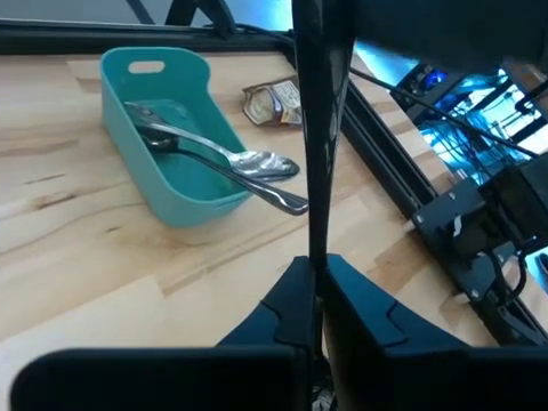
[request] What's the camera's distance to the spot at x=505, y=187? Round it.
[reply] 38 centimeters
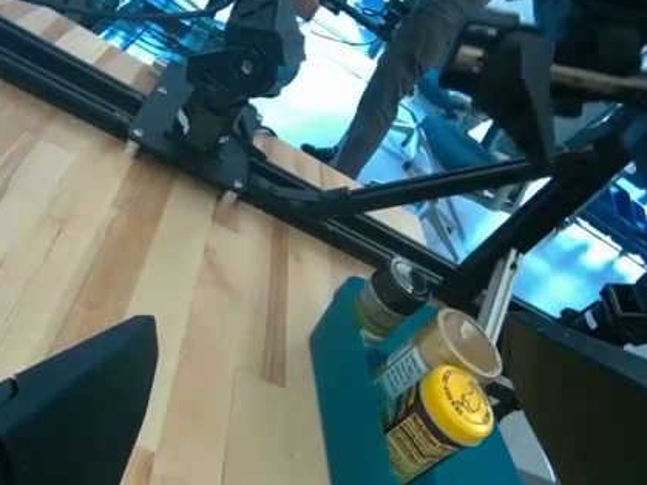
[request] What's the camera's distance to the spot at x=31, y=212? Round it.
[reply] 36 centimeters
